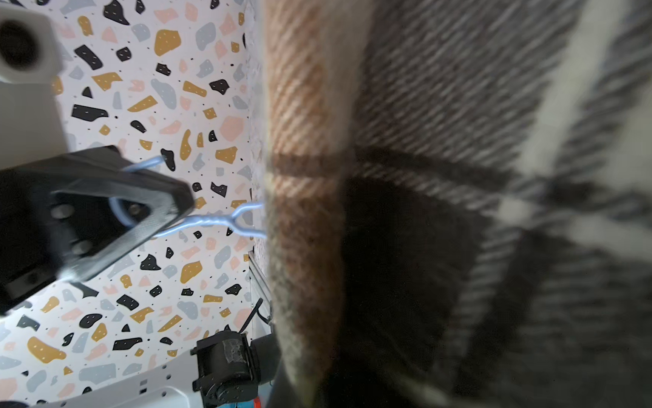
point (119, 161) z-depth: 6 in
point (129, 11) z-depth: 19 in
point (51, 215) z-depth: 5 in
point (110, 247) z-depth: 5 in
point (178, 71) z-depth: 21 in
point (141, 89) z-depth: 20 in
